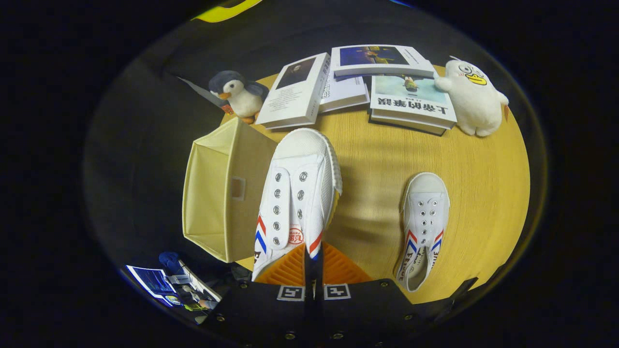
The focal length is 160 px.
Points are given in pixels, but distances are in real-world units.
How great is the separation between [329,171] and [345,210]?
195mm

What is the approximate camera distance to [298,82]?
30.7 cm

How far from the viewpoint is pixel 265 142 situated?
29.6 centimetres

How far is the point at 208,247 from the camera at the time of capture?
0.712 ft

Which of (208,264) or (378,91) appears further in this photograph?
(208,264)

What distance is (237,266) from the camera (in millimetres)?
839

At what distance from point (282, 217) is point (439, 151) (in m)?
0.31

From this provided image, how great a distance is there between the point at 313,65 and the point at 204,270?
1452 millimetres

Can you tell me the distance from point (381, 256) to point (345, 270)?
0.22 m

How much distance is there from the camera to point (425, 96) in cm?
19.5

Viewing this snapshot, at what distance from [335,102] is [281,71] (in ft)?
0.85

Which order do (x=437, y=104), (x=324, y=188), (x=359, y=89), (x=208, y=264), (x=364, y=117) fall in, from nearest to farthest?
(x=324, y=188) < (x=437, y=104) < (x=359, y=89) < (x=364, y=117) < (x=208, y=264)

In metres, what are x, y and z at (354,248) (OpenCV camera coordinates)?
(0.077, 0.156, 0.282)

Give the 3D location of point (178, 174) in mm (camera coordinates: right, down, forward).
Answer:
(-780, -39, 655)

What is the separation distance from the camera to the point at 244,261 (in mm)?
383

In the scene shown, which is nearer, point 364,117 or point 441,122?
point 441,122

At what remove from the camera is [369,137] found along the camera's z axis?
30.3cm

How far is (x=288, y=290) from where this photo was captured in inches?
2.45

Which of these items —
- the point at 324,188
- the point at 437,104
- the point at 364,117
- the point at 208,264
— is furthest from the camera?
the point at 208,264

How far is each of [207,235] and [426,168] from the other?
51.0 centimetres

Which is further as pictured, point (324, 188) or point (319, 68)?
point (319, 68)

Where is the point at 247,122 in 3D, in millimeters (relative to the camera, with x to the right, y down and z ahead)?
(-221, -215, 451)

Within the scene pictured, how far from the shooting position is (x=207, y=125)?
0.78 meters
